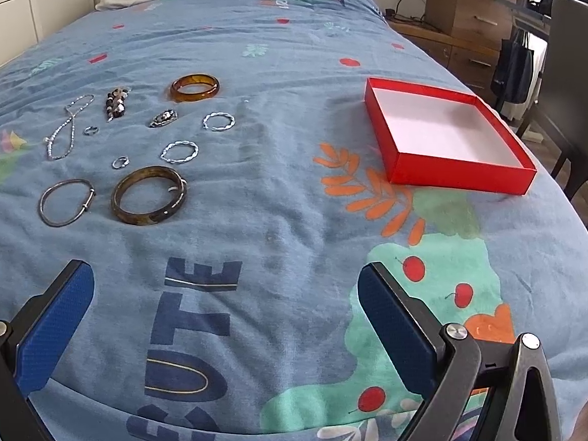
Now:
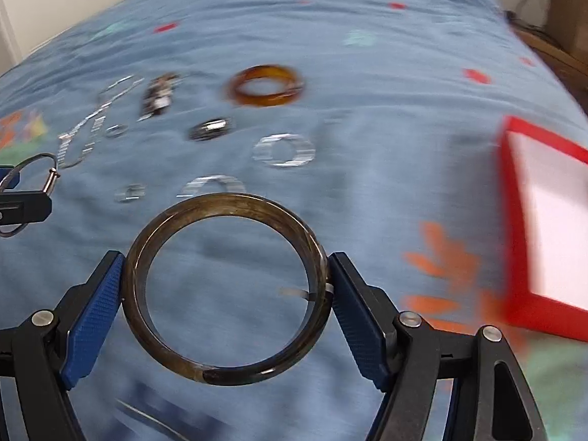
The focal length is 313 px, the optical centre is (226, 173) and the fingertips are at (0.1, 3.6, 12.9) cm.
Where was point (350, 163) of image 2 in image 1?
[264, 120]
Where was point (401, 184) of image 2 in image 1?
[299, 127]
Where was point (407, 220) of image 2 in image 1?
[307, 143]
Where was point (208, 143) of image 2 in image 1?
[166, 126]
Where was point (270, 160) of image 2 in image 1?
[212, 127]
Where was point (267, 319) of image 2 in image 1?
[239, 201]
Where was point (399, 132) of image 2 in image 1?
[293, 102]
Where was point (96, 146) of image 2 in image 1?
[78, 142]
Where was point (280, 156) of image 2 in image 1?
[218, 124]
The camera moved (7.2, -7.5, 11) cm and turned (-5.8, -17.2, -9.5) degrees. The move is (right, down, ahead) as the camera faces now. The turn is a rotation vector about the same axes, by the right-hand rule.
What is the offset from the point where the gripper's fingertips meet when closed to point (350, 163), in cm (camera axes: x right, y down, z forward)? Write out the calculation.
In image 1: (264, 120)
Lens distortion: small
Corrected for the turn = (264, 120) rotated by (5.8, 17.2, 9.5) degrees = (380, 96)
Shift in y = 96 - 163 = -67 px
Pixels from centre = 96 - 173 = -77 px
Depth = (focal length * move down - pixels from centre * move ahead) / shift = (313 * (-7.5) - (-77) * 11) / (-67) = (-2347.5 - (-847)) / (-67) = -1500.5 / (-67) = 22.4 cm
Right of the camera: about 9.4 cm
Down from the camera: about -0.7 cm
Offset = (right, down, depth) - fingertips = (9.4, -0.7, 22.4) - (0.1, 3.6, 12.9) = (9.3, -4.3, 9.5) cm
If I closed now, would that point be between the fingertips? no
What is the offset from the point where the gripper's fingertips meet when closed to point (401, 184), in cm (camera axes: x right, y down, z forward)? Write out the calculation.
In image 1: (299, 127)
Lens distortion: large, but it mostly cancels out here
Corrected for the turn = (299, 127) rotated by (5.8, 17.2, 9.5) degrees = (423, 109)
Shift in y = 109 - 184 = -75 px
Pixels from centre = 109 - 173 = -64 px
Depth = (focal length * move down - pixels from centre * move ahead) / shift = (313 * (-7.5) - (-64) * 11) / (-75) = (-2347.5 - (-704)) / (-75) = -1643.5 / (-75) = 21.9 cm
Right of the camera: about 13.8 cm
Down from the camera: about 0.9 cm
Offset = (right, down, depth) - fingertips = (13.8, 0.9, 21.9) - (0.1, 3.6, 12.9) = (13.7, -2.7, 9.0) cm
If I closed now, would that point be between the fingertips? no
